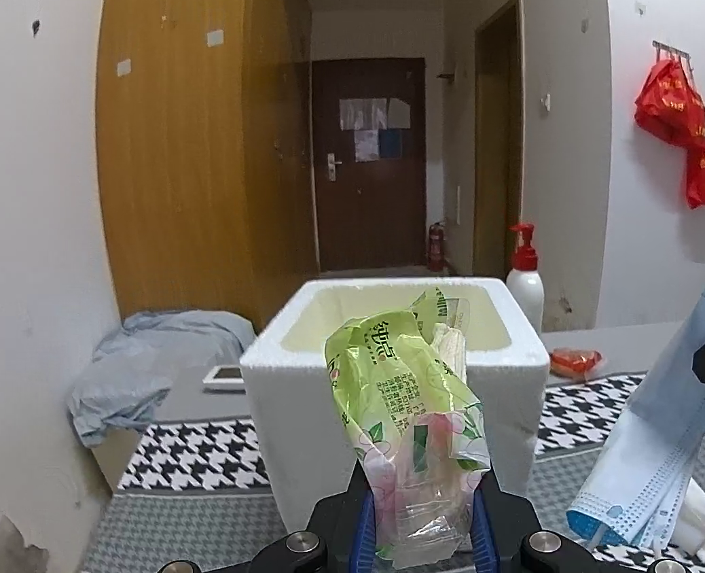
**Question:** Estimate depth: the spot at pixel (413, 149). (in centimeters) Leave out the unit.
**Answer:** 376.5

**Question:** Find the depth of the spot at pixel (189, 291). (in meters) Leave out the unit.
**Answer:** 1.477

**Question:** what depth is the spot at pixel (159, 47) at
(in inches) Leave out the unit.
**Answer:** 47.9

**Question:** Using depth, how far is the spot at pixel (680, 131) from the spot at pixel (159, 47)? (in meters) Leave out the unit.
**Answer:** 1.877

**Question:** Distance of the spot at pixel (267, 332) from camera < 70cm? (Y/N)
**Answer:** Y

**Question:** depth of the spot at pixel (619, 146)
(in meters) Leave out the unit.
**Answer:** 1.222

